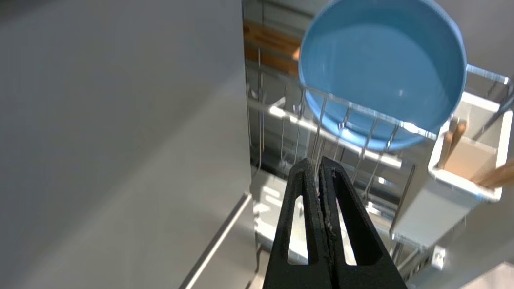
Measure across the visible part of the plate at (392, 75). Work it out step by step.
Real span ≈ 20.6 cm
Opposite edges: (299, 75), (466, 75)
Apparent span = 466 − 299 = 167 px
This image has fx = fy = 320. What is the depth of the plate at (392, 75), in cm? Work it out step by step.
Depth = focal length × real span ÷ apparent span = 320 × 20.6 ÷ 167 = 39.5 cm
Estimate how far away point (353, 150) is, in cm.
48.6
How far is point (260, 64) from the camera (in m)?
0.482
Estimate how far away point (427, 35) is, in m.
0.369
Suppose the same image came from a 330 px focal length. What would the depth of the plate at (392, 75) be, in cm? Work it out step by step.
Depth = focal length × real span ÷ apparent span = 330 × 20.6 ÷ 167 = 40.7 cm
